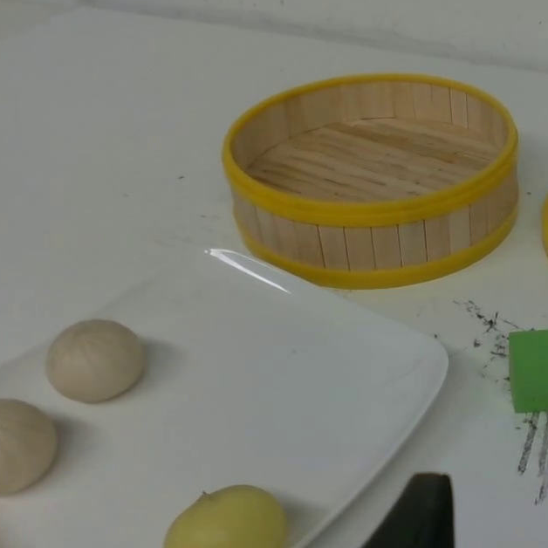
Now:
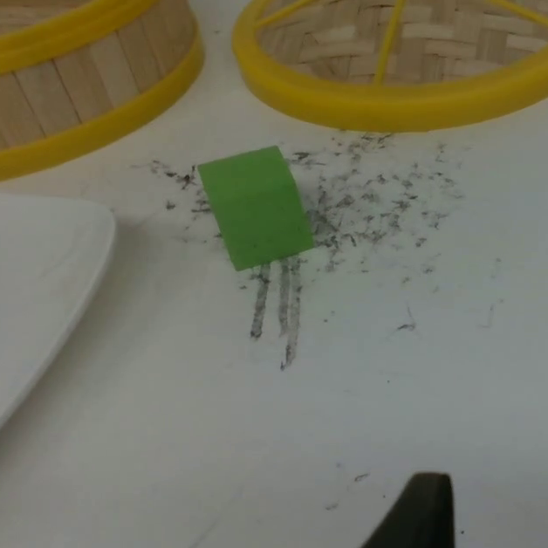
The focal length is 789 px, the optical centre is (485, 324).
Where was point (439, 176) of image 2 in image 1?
out of view
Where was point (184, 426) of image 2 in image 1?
[464, 526]
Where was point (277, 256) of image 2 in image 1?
[545, 409]
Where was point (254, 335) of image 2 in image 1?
[520, 470]
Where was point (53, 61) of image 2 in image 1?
[424, 221]
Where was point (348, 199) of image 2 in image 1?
out of view
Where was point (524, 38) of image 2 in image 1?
out of view
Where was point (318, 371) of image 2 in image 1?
out of view
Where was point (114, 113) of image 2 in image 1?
[450, 257]
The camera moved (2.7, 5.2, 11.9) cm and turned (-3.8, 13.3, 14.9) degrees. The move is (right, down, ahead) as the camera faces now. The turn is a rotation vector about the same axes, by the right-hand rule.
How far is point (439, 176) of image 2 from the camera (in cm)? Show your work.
Match in image 1: out of view, so can't triangulate
Depth by eye: about 38.2 cm
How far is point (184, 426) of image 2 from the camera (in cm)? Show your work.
Match in image 1: (464, 526)
Lens distortion: small
Without the rotation = (464, 526) rotated by (3.8, -13.3, -14.9) degrees = (327, 498)
Parallax in x = 327 - 184 = 143 px
Pixels from centre = 327 - 485 = -158 px
Depth = (focal length * move right - pixels from centre * move ahead) / parallax = (789 * 2.7 - (-158) * 11.9) / 143 = (2130.3 - (-1880.2)) / 143 = 4010.5 / 143 = 28.0 cm
